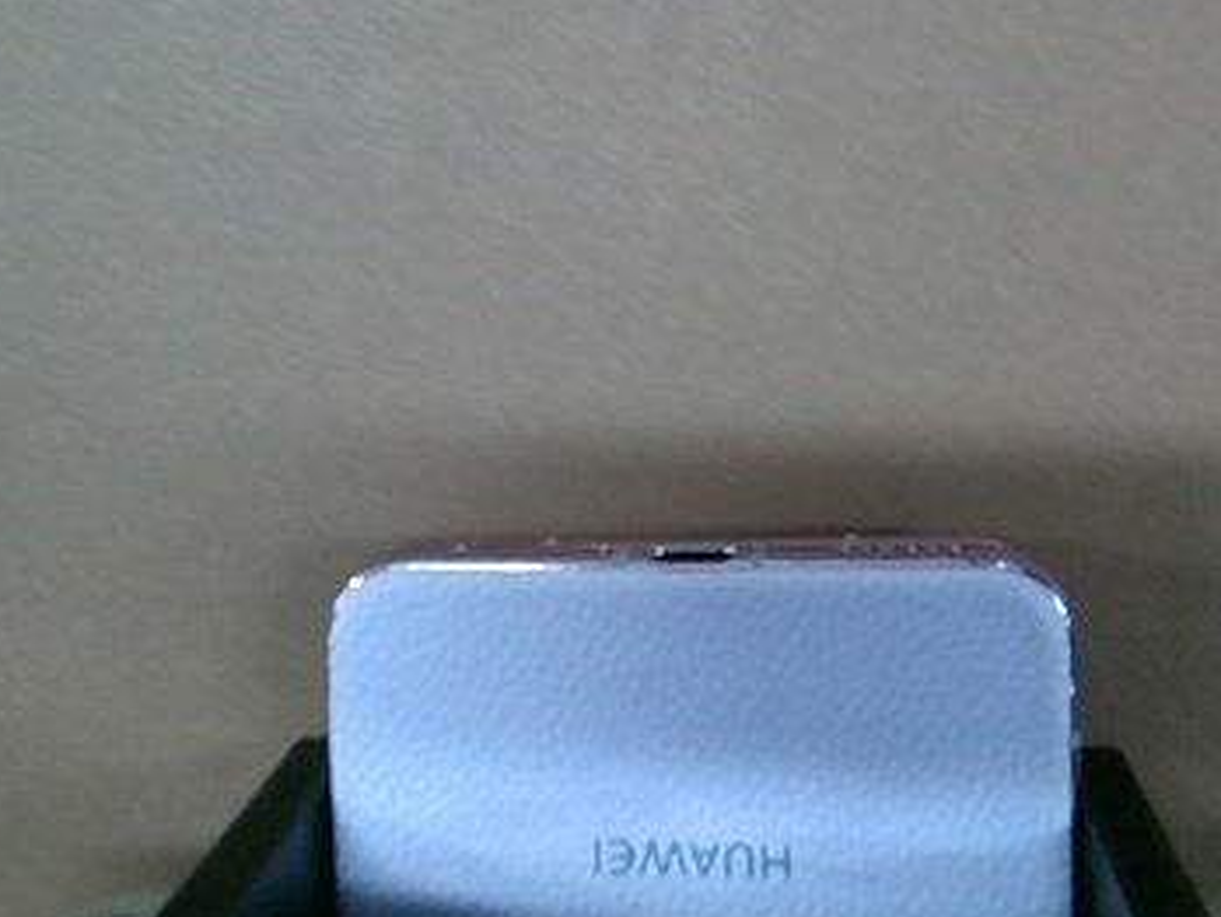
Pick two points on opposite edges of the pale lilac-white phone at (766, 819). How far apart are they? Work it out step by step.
Physical span ≈ 7.0 cm
Opposite edges: (337, 819), (1072, 819)
Apparent span = 1072 - 337 = 735 px
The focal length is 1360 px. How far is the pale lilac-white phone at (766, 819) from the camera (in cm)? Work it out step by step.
Distance from the camera = focal length · physical span / apparent span = 1360 · 7.0 / 735 = 13.0 cm
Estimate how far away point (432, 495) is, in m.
0.149
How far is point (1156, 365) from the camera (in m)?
0.149
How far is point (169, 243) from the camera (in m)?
0.149
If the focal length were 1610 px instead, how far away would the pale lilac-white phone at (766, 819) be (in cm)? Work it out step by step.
Distance from the camera = focal length · physical span / apparent span = 1610 · 7.0 / 735 = 15.3 cm
